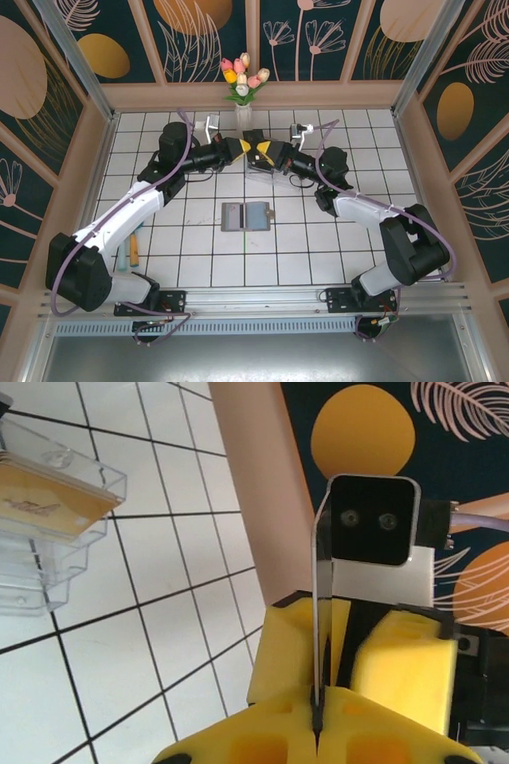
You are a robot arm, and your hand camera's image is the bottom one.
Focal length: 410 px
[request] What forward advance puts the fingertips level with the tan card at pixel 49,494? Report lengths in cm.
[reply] Around 20.0 cm to go.
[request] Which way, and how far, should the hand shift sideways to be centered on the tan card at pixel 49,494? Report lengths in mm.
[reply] 183 mm left, approximately.
